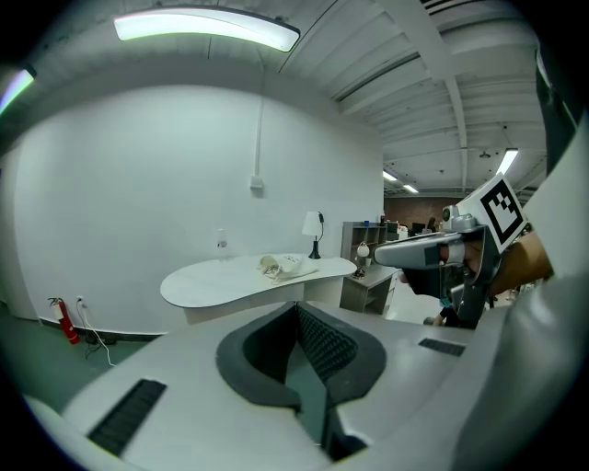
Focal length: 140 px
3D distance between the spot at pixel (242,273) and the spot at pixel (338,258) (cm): 71.8
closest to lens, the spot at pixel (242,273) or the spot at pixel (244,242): spot at pixel (242,273)
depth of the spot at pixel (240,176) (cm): 96.3
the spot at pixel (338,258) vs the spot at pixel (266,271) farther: spot at pixel (338,258)
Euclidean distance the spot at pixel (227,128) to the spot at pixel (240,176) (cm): 40.5
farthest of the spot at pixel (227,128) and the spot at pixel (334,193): spot at pixel (334,193)
